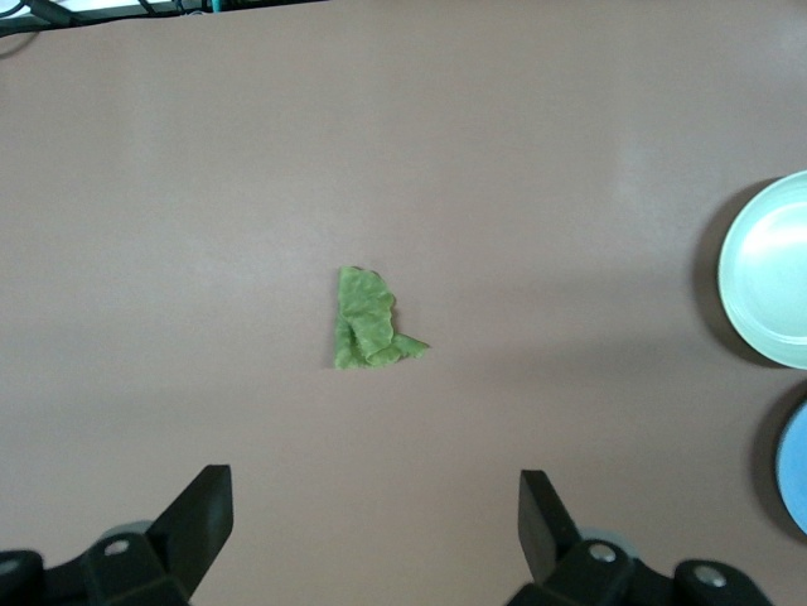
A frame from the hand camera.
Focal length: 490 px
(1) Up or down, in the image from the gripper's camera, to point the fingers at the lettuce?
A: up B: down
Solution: A
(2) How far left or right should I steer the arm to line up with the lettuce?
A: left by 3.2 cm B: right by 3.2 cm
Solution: A
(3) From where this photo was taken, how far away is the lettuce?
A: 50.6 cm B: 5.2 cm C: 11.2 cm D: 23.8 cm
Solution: A
